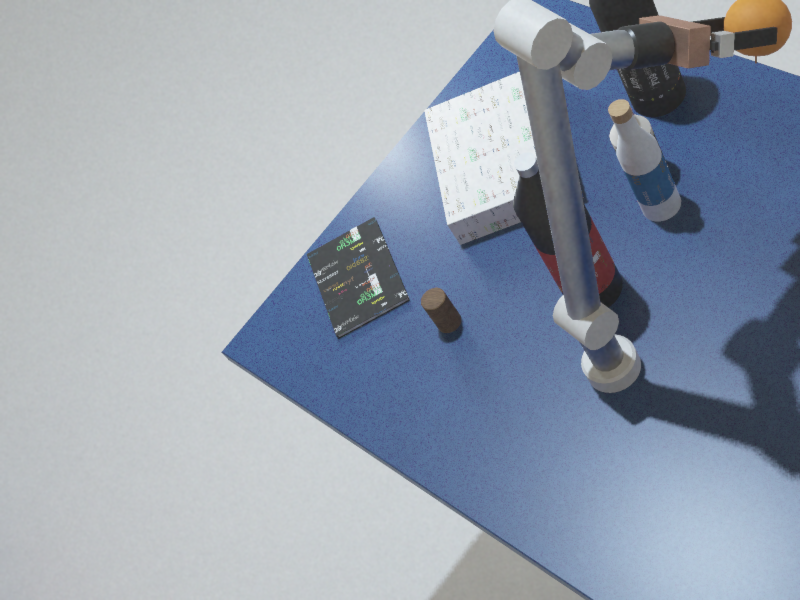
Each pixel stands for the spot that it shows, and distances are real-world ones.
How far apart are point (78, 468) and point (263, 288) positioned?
0.65 meters

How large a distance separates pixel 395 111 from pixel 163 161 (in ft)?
2.39

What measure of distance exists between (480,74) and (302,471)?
121.5cm

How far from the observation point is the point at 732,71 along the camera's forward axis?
2.23m

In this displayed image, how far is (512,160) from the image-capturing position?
2238mm

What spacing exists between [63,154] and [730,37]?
9.682 feet

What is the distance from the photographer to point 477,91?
7.715 ft

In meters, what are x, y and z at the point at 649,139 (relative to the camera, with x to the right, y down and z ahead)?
(0.352, -0.227, 2.019)

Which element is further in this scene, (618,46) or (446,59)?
(446,59)

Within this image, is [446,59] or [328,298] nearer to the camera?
[328,298]

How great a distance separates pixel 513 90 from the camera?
232.0cm

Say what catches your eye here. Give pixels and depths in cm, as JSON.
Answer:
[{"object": "box", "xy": [480, 156], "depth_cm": 227.0}, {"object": "book", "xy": [357, 278], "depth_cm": 229.9}]

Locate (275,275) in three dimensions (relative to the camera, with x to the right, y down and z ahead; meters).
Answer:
(-0.321, -0.063, 3.683)

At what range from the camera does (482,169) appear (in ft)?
7.39

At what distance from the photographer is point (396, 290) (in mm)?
2252

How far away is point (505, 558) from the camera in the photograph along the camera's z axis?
2.98 meters

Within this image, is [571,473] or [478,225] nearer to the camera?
[571,473]

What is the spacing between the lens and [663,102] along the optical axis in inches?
87.30
